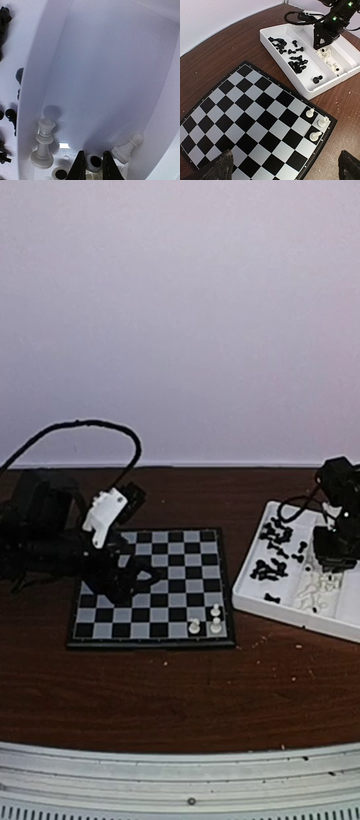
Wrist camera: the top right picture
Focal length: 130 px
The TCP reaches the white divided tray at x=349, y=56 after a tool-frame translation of 229 mm right, 43 mm up and 365 mm forward.
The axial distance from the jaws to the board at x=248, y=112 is 150 mm.
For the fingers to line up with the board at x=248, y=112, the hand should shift 79 mm left.
